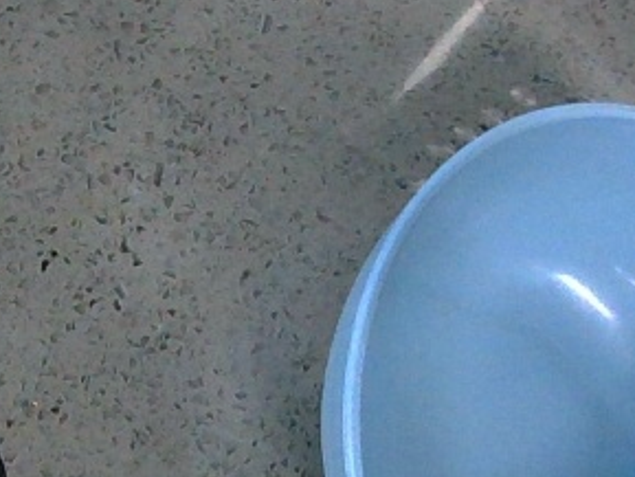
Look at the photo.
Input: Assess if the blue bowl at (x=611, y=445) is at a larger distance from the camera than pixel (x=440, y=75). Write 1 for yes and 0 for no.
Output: 0
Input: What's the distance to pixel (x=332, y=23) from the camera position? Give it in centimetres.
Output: 24.1
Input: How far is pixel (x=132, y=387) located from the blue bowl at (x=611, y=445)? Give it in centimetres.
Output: 11.6
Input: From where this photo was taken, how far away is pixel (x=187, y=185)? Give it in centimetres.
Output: 21.3
